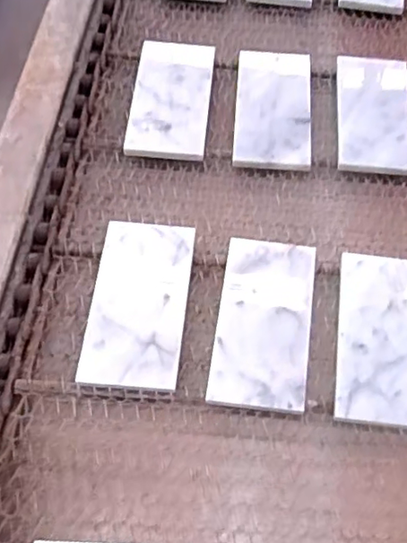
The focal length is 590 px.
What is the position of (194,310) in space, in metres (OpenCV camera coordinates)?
(-0.006, 0.037, 0.535)

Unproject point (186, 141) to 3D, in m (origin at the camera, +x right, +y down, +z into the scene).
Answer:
(-0.014, -0.130, 0.614)

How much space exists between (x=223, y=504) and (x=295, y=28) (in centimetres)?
57.0

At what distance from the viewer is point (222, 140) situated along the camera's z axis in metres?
0.643

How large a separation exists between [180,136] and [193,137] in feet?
0.044

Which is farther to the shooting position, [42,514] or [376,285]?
[376,285]

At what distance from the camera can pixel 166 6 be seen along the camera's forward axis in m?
0.767

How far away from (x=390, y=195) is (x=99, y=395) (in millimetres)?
354

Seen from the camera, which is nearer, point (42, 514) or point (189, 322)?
point (42, 514)

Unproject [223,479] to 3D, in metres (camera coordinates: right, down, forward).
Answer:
(0.017, 0.163, 0.447)

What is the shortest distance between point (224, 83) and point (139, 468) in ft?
1.457

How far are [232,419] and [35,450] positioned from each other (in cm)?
15.8

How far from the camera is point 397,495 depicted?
444 mm

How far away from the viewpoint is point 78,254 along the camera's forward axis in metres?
0.561

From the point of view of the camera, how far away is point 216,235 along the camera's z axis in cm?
57.5

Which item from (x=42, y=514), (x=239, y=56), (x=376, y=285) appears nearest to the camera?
(x=42, y=514)

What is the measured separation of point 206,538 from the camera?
0.430m

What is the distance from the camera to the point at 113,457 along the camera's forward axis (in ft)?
1.529

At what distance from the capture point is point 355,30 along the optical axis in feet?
2.444

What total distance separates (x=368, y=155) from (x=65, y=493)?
1.409 ft

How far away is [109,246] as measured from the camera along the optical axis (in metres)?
0.543

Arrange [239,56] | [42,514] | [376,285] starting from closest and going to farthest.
[42,514] → [376,285] → [239,56]

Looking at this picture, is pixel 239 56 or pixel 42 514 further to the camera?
pixel 239 56
